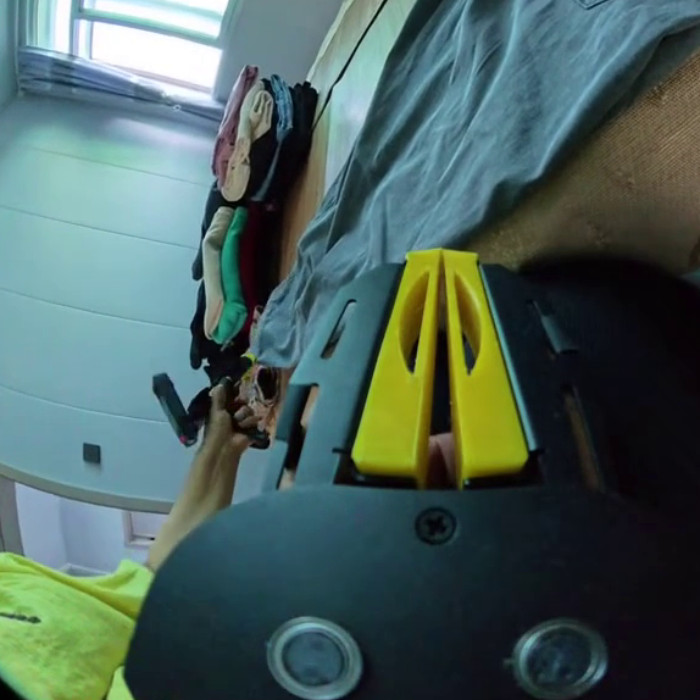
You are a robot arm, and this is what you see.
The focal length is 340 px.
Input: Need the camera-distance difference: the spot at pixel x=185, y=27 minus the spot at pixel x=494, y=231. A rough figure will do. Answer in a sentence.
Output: Relative to the camera, the spot at pixel x=185, y=27 is deeper than the spot at pixel x=494, y=231 by 152 centimeters.
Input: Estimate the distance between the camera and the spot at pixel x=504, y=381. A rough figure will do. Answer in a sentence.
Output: The distance from the camera to the spot at pixel x=504, y=381 is 7 centimeters.
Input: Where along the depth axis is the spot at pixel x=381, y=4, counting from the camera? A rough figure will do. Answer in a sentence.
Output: The spot at pixel x=381, y=4 sits 57 centimeters from the camera.
